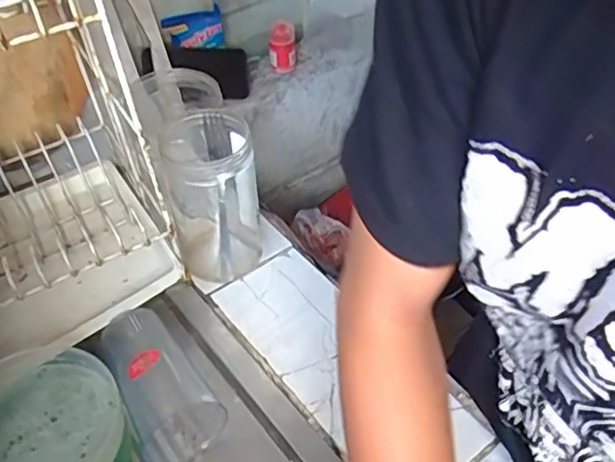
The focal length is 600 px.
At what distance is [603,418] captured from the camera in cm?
30.2

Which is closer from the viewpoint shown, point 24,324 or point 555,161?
point 555,161

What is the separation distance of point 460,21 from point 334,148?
87.1 cm

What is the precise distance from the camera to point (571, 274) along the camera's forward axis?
275mm

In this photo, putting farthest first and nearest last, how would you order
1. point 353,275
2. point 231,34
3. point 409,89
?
point 231,34 > point 353,275 > point 409,89

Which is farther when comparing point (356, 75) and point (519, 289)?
point (356, 75)

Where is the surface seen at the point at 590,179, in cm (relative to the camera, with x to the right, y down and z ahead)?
(11.0, -2.0, 23.3)

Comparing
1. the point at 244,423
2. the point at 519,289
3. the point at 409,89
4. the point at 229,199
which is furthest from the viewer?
the point at 229,199

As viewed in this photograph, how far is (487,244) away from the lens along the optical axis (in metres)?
0.291

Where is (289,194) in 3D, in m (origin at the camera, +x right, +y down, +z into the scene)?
(-0.033, -0.068, 1.112)

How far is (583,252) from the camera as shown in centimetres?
25.9

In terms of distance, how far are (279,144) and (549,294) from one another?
77.0cm

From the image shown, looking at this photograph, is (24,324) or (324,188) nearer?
(24,324)

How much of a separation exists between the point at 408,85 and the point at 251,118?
69.7cm

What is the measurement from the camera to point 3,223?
667 millimetres

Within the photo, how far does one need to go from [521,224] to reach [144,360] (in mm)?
370

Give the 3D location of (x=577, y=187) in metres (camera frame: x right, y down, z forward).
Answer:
(0.108, -0.017, 0.240)

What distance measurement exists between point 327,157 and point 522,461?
0.737 m

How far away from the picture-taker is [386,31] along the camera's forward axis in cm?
27.9

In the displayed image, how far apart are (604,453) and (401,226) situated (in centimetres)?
16.6

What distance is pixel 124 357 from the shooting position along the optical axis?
0.573 metres

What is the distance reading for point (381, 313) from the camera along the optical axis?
0.344 m

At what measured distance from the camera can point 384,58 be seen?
0.286 meters
